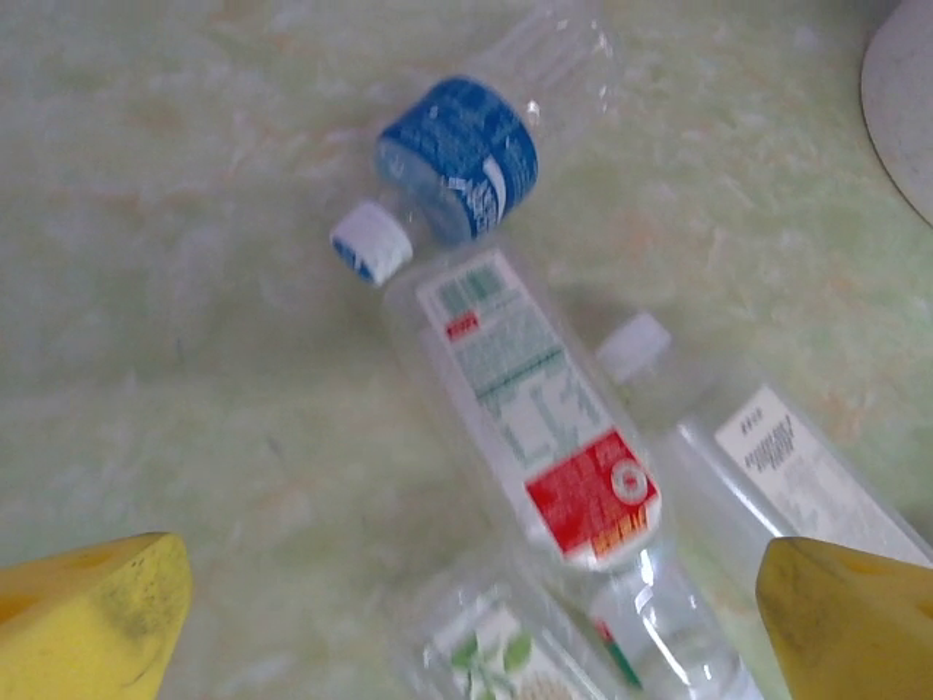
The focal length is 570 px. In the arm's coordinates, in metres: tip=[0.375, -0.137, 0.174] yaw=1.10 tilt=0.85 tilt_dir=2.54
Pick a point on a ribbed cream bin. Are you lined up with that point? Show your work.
Ribbed cream bin: pixel (898, 57)
Going straight down, the gripper lands at: (418, 539)
Gap right in the image ≈ 0.261 m
Gap up in the image ≈ 0.263 m
Image right, in the arm's axes = (cos(yaw), sin(yaw)) = (cos(1.10), sin(1.10)) = (0.454, 0.891)
Image up, in the arm's axes = (-sin(yaw), cos(yaw)) = (-0.891, 0.454)
Move = gap right · image right + gap up · image up = 0.261 · (0.454, 0.891) + 0.263 · (-0.891, 0.454) = (-0.116, 0.352) m
Target = tip + move = (0.375, -0.137) + (-0.116, 0.352) = (0.259, 0.215) m
Length of the move = √((-0.116)² + 0.352²) = 0.371 m
Lined up (within 0.02 m)? 0.371 ≥ 0.02, so no
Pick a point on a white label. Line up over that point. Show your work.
White label: pixel (789, 463)
Going straight down, the gripper lands at: (418, 539)
Gap right in the image ≈ 0.135 m
Gap up in the image ≈ 0.028 m
Image right, in the arm's axes = (cos(yaw), sin(yaw)) = (cos(1.10), sin(1.10)) = (0.454, 0.891)
Image up, in the arm's axes = (-sin(yaw), cos(yaw)) = (-0.891, 0.454)
Move = gap right · image right + gap up · image up = 0.135 · (0.454, 0.891) + 0.028 · (-0.891, 0.454) = (0.036, 0.133) m
Target = tip + move = (0.375, -0.137) + (0.036, 0.133) = (0.411, -0.004) m
Length of the move = √(0.036² + 0.133²) = 0.138 m
Already lined up (within 0.02 m)? 0.138 ≥ 0.02, so no
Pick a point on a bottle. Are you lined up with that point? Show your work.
Bottle: pixel (464, 153)
Going straight down, the gripper lands at: (418, 539)
Gap right in the image ≈ 0.008 m
Gap up in the image ≈ 0.145 m
Image right, in the arm's axes = (cos(yaw), sin(yaw)) = (cos(1.10), sin(1.10)) = (0.454, 0.891)
Image up, in the arm's axes = (-sin(yaw), cos(yaw)) = (-0.891, 0.454)
Move = gap right · image right + gap up · image up = 0.008 · (0.454, 0.891) + 0.145 · (-0.891, 0.454) = (-0.126, 0.073) m
Target = tip + move = (0.375, -0.137) + (-0.126, 0.073) = (0.249, -0.064) m
Length of the move = √((-0.126)² + 0.073²) = 0.146 m
Lined up (within 0.02 m)? 0.146 ≥ 0.02, so no
